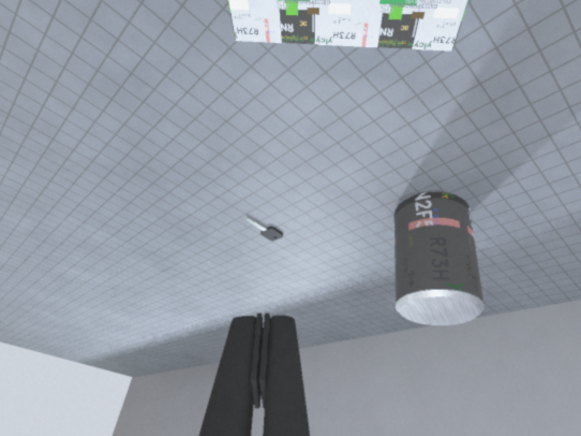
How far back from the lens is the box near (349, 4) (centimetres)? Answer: Around 21.5 cm
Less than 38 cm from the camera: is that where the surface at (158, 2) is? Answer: Yep
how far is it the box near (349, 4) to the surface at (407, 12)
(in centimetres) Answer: Around 3.2 cm
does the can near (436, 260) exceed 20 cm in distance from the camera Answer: Yep
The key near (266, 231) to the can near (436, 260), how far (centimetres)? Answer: Around 21.0 cm
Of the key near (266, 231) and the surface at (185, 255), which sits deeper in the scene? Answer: The surface at (185, 255)
